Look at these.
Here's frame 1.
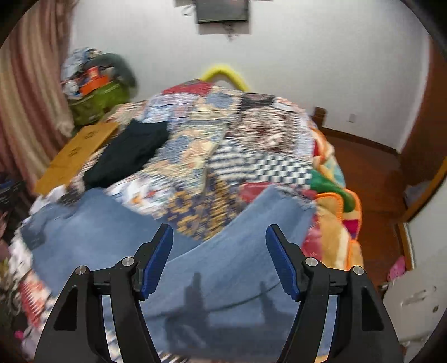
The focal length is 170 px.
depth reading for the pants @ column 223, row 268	21.5 cm
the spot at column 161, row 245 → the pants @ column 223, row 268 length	15.5 cm
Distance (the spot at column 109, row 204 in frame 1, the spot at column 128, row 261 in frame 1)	26.1 cm
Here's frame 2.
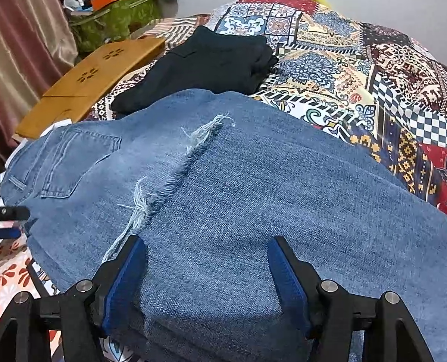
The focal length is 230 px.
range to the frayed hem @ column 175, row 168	15.2 cm
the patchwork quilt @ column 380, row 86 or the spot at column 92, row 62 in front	the patchwork quilt @ column 380, row 86
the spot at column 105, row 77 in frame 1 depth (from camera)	110.1 cm
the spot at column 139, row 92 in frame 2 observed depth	34.6 cm
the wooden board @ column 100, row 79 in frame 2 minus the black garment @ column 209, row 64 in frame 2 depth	19.1 cm
